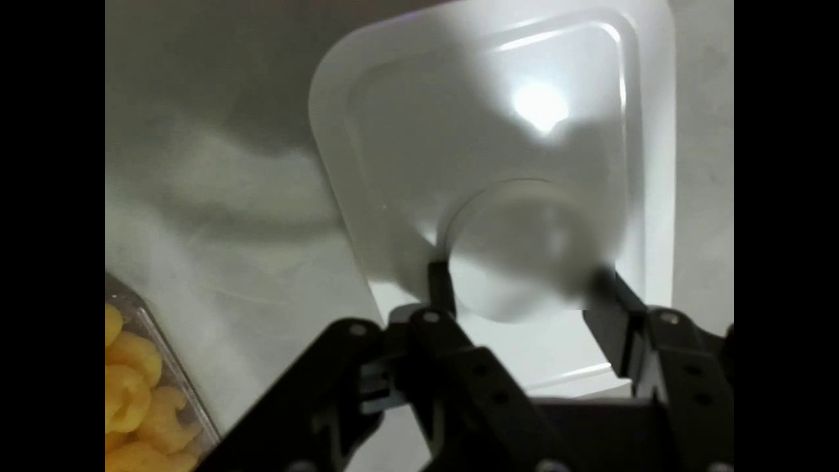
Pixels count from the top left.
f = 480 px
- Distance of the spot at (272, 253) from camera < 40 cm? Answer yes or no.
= yes
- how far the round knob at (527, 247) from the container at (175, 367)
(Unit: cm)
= 20
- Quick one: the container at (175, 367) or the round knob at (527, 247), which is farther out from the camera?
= container
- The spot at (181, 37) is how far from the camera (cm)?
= 20
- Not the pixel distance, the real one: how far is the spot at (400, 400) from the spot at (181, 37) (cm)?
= 18
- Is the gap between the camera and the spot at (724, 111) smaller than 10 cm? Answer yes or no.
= no
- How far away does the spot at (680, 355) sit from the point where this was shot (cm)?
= 10
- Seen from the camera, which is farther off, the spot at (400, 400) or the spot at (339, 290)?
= spot at (339, 290)
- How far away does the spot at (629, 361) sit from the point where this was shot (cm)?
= 13
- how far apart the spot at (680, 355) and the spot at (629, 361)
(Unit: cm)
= 4
